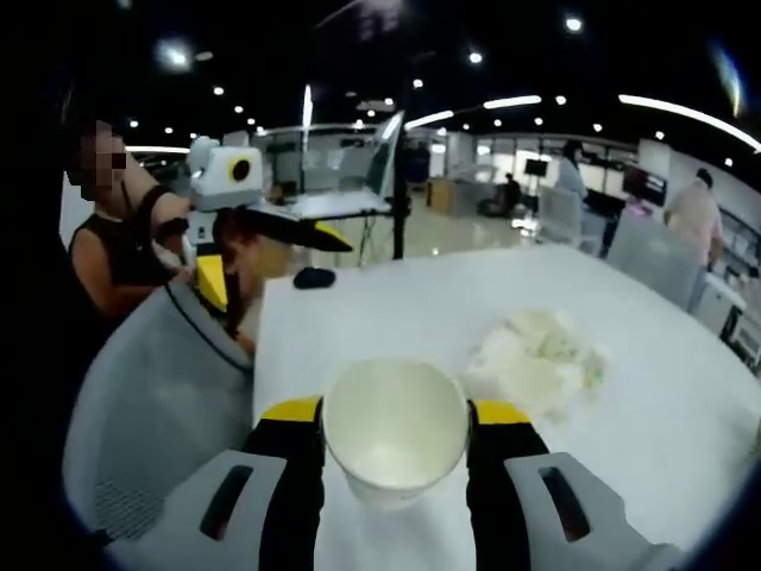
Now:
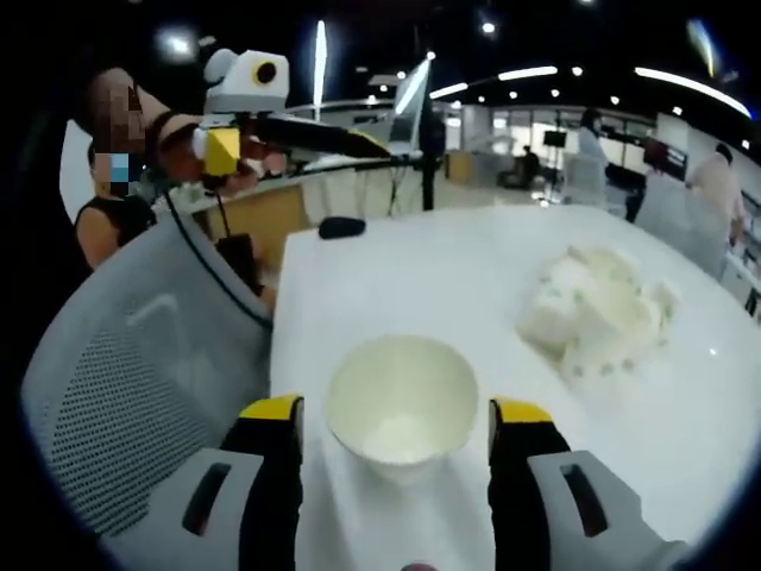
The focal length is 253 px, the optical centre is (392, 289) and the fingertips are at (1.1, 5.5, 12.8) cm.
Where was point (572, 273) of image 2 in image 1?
[501, 344]
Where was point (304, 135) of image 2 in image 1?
[279, 226]
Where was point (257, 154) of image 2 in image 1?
[239, 237]
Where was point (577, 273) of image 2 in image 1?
[506, 344]
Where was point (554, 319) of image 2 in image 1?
[477, 387]
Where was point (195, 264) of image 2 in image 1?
[184, 324]
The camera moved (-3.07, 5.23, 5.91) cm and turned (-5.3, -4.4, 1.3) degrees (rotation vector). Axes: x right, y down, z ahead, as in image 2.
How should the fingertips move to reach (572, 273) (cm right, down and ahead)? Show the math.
Match in image 1: (501, 344)
Lens distortion: too large to triangulate
Estimated depth ~ 21.6 cm
Right of the camera ~ 18.8 cm
Down from the camera ~ -1.7 cm
From the fingertips = (right, down, depth) - fingertips = (18.8, -1.7, 21.6) - (1.1, 5.5, 12.8) = (17.7, -7.2, 8.8) cm
If I closed now, would that point be between the fingertips? no
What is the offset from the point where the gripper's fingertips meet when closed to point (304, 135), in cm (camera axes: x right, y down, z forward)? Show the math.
Match in image 1: (279, 226)
Lens distortion: too large to triangulate
Estimated depth ~ 19.3 cm
Right of the camera ~ -8.2 cm
Down from the camera ~ -14.4 cm
From the fingertips = (right, down, depth) - fingertips = (-8.2, -14.4, 19.3) - (1.1, 5.5, 12.8) = (-9.3, -19.9, 6.5) cm
If I closed now, would that point be between the fingertips? no
